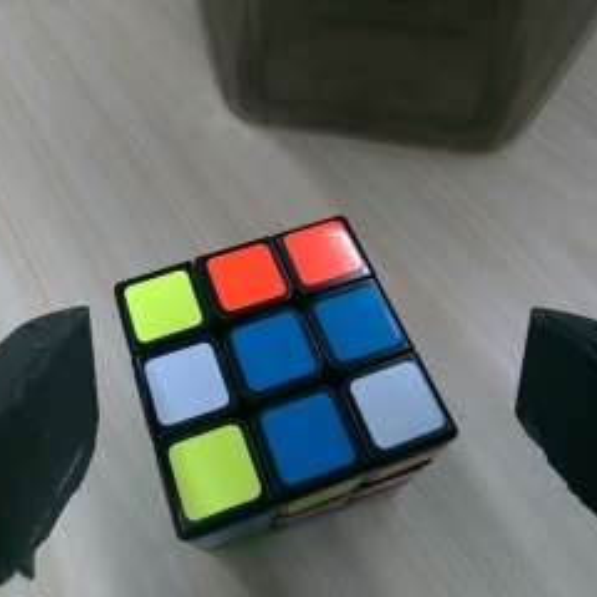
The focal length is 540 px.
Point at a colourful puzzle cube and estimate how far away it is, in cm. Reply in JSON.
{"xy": [297, 416], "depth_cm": 10.3}
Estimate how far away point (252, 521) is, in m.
0.101
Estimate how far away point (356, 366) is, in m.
0.108
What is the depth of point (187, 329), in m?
0.113
